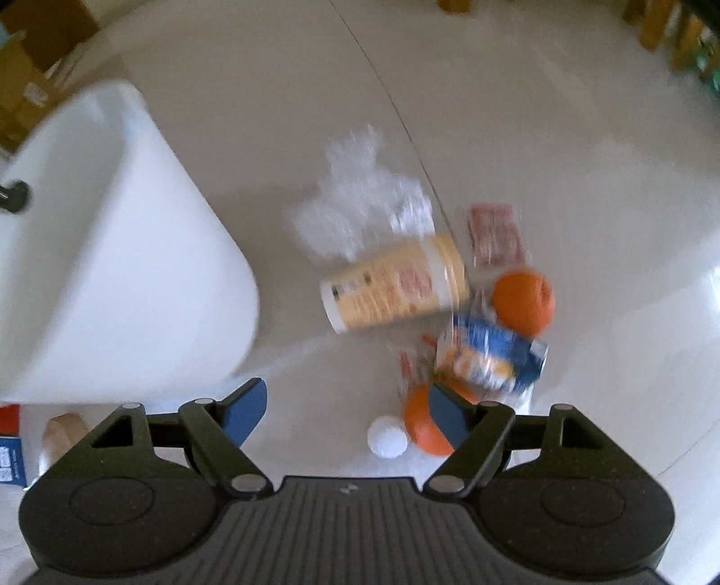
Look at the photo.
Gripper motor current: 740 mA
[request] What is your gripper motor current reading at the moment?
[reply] My gripper motor current is reading 740 mA.
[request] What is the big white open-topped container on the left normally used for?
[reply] Holding or collecting things
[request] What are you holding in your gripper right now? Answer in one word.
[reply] Nothing
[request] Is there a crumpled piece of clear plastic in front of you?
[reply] Yes, there is.
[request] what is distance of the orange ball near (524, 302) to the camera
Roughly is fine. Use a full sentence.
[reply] From the viewpoint of this photo, the orange ball near (524, 302) is 0.30 m away.
